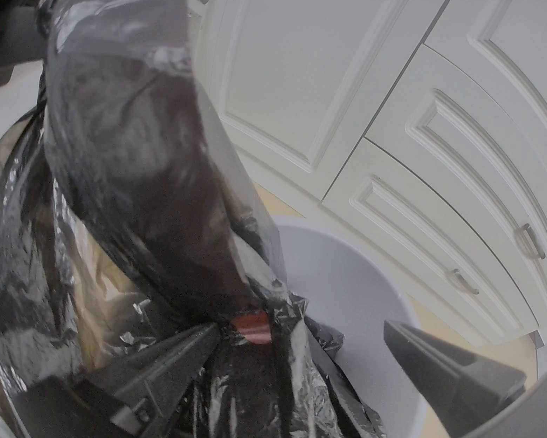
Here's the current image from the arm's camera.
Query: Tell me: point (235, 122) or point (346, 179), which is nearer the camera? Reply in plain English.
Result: Of point (235, 122) and point (346, 179), the shallower in depth is point (346, 179).
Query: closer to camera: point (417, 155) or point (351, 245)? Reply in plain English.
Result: Looking at point (417, 155) and point (351, 245), the camera sits closer to point (351, 245).
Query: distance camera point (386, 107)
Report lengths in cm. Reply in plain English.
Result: By my estimate, point (386, 107) is 23.2 centimetres from the camera.
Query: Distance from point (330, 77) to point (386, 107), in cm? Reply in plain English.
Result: Point (386, 107) and point (330, 77) sit about 10.7 centimetres from each other.
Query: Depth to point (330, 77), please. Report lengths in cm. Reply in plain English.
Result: Point (330, 77) appears at a camera distance of 25.7 centimetres.
